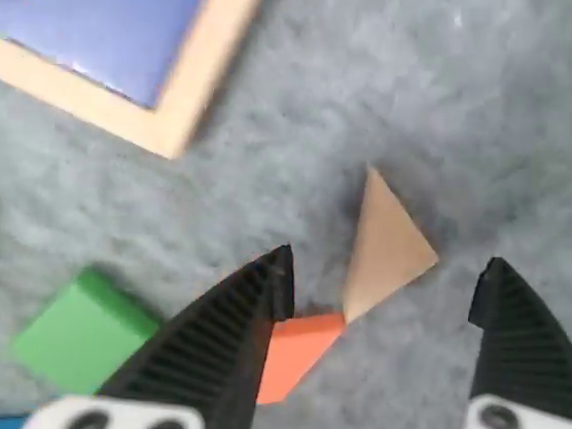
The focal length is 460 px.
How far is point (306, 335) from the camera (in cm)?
13.4
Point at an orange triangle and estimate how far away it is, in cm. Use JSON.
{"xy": [300, 341], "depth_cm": 13.5}
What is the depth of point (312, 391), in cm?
15.4
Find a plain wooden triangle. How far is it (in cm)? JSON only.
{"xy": [392, 254], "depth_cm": 13.0}
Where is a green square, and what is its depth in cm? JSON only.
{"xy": [92, 328], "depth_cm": 13.3}
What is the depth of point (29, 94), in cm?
11.8
